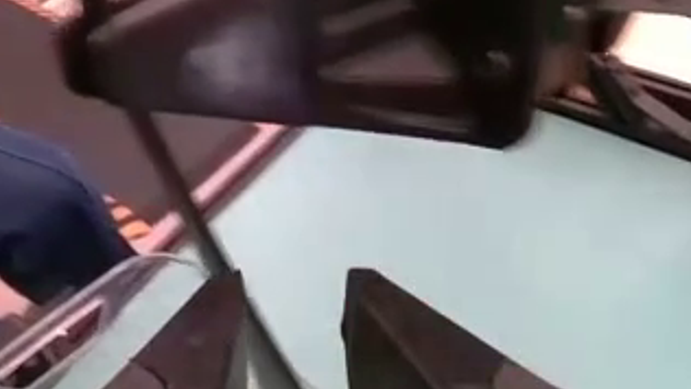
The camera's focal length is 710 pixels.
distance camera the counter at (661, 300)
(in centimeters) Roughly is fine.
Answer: Approx. 51 centimeters.
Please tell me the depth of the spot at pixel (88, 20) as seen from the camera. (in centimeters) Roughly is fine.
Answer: Approx. 10 centimeters.
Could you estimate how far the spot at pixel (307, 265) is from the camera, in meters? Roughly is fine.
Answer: Approx. 0.53 meters.
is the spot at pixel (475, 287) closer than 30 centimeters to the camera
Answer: No.
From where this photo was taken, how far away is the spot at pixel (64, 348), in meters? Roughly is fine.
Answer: Approx. 0.43 meters.
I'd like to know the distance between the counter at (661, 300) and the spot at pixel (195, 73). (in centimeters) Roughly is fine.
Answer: Approx. 47 centimeters.
